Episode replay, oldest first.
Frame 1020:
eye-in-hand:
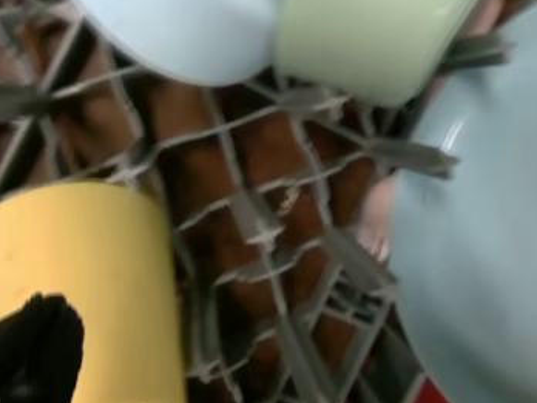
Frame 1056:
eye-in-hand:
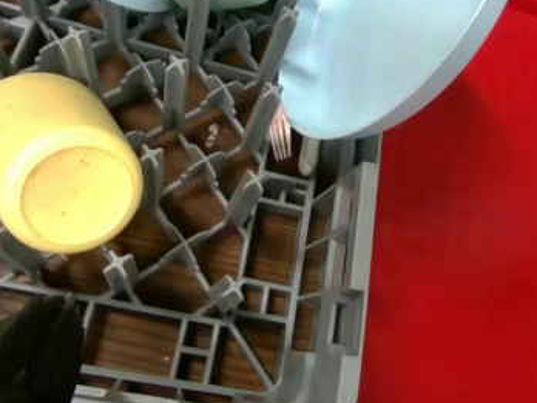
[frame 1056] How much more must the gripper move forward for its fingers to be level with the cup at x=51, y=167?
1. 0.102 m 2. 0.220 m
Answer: 1
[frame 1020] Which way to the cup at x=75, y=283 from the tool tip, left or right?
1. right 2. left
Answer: 2
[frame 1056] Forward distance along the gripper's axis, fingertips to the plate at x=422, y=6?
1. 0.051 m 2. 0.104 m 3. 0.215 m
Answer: 3
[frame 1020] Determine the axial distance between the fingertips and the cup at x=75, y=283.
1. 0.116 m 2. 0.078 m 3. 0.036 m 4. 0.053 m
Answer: 4
